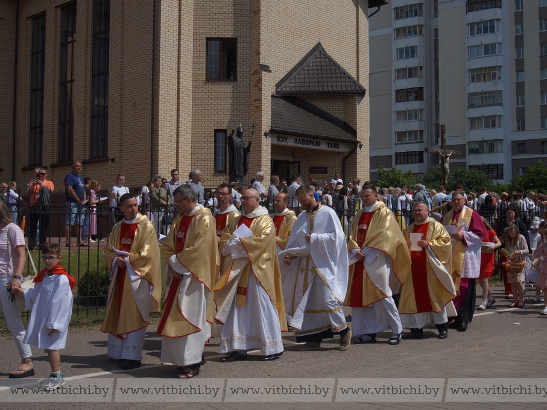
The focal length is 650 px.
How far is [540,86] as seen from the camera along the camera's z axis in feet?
199

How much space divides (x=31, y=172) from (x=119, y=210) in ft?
57.3

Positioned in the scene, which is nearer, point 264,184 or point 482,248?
point 482,248

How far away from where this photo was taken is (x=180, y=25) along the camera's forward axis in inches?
854

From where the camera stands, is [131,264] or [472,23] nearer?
[131,264]

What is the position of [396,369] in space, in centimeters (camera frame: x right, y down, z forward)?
(134, 180, 708)

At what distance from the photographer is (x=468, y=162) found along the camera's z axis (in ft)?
210

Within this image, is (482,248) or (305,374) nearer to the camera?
(305,374)

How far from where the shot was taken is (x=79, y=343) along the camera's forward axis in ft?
29.0

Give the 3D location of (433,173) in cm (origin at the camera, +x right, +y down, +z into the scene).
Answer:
(1418, -281, 5760)

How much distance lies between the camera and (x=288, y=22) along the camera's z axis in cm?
2390

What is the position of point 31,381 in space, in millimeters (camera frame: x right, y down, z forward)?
(-2445, 1779, 6604)

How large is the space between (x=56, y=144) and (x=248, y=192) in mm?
19632

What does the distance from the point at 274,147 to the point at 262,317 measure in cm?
1688

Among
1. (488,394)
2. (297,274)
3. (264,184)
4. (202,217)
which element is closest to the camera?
(488,394)

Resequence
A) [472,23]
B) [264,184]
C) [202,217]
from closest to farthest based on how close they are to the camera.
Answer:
1. [202,217]
2. [264,184]
3. [472,23]

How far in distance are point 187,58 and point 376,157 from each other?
51.7 metres

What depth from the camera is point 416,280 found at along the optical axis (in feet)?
31.1

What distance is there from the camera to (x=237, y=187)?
16435 mm

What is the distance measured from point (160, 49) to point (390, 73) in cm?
5240

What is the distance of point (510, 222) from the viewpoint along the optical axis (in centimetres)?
1326

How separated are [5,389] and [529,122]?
204 ft

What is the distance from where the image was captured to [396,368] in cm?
715
